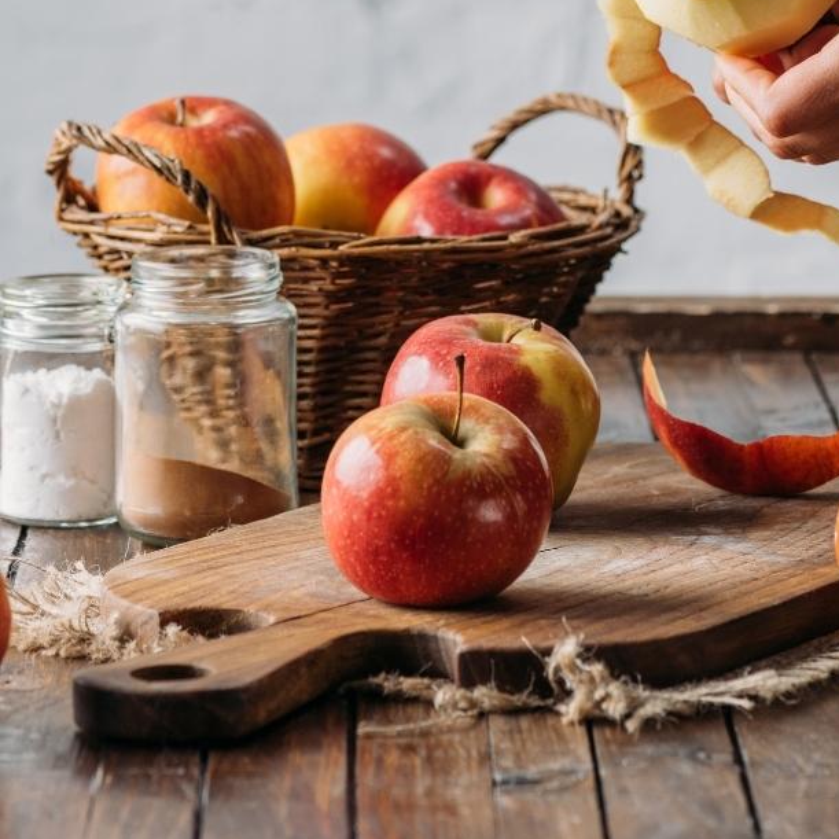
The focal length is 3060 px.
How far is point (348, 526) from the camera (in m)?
0.98
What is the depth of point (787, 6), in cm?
103.6
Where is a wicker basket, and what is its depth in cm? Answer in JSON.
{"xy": [371, 267], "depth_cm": 116.1}
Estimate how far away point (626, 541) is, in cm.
106.4
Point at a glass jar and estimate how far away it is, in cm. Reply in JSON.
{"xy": [203, 393], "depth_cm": 111.0}
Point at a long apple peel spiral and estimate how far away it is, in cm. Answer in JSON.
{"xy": [776, 210], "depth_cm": 112.1}
